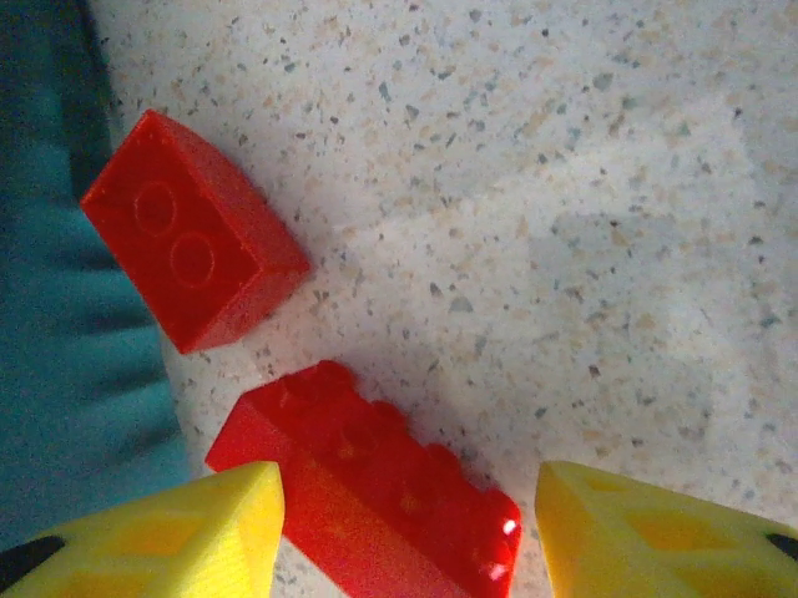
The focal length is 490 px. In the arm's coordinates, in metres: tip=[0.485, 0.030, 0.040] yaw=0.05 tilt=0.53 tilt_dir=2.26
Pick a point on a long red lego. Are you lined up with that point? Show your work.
Long red lego: pixel (374, 480)
Going straight down, the gripper lands at: (425, 464)
Offset right in the image ≈ -0.008 m
Offset up in the image ≈ -0.002 m
Image right, in the arm's axes = (cos(yaw), sin(yaw)) = (cos(0.05), sin(0.05)) = (0.999, 0.050)
Image up, in the arm's axes = (-sin(yaw), cos(yaw)) = (-0.050, 0.999)
Move = offset right × image right + offset up × image up = -0.008 × (0.999, 0.050) + (-0.002) × (-0.050, 0.999) = (-0.008, -0.002) m
Goal = tip + move = (0.485, 0.030) + (-0.008, -0.002) = (0.477, 0.028) m
Distance to move = √((-0.008)² + (-0.002)²) = 0.008 m
Lined up (within 0.02 m)? 0.008 < 0.02, so yes
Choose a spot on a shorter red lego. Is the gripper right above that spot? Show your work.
Shorter red lego: pixel (193, 248)
Going straight down, the gripper lands at: (425, 464)
Offset right in the image ≈ -0.052 m
Offset up in the image ≈ 0.047 m
Image right, in the arm's axes = (cos(yaw), sin(yaw)) = (cos(0.05), sin(0.05)) = (0.999, 0.050)
Image up, in the arm's axes = (-sin(yaw), cos(yaw)) = (-0.050, 0.999)
Move = offset right × image right + offset up × image up = -0.052 × (0.999, 0.050) + 0.047 × (-0.050, 0.999) = (-0.054, 0.044) m
Goal = tip + move = (0.485, 0.030) + (-0.054, 0.044) = (0.431, 0.074) m
Distance to move = √((-0.054)² + 0.044²) = 0.070 m
Lined up (within 0.02 m)? 0.070 ≥ 0.02, so no
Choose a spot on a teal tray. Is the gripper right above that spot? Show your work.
Teal tray: pixel (56, 310)
Going straight down, the gripper lands at: (425, 464)
Offset right in the image ≈ -0.077 m
Offset up in the image ≈ 0.033 m
Image right, in the arm's axes = (cos(yaw), sin(yaw)) = (cos(0.05), sin(0.05)) = (0.999, 0.050)
Image up, in the arm's axes = (-sin(yaw), cos(yaw)) = (-0.050, 0.999)
Move = offset right × image right + offset up × image up = -0.077 × (0.999, 0.050) + 0.033 × (-0.050, 0.999) = (-0.079, 0.029) m
Goal = tip + move = (0.485, 0.030) + (-0.079, 0.029) = (0.406, 0.059) m
Distance to move = √((-0.079)² + 0.029²) = 0.084 m
Lined up (within 0.02 m)? 0.084 ≥ 0.02, so no
